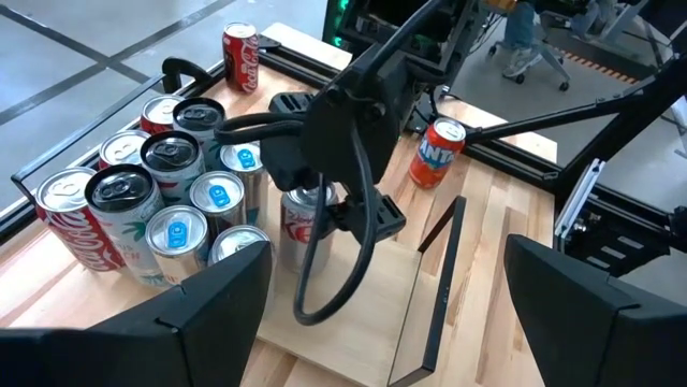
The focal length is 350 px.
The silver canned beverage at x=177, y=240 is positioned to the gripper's left.
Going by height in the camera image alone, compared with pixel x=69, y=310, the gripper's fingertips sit higher.
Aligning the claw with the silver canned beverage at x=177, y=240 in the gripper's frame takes 6 inches to the left and 3 inches down.
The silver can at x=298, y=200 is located 10 inches from the end effector's fingertips.
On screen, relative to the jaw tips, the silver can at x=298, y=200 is higher.
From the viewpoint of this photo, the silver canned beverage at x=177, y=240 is 12 inches away.
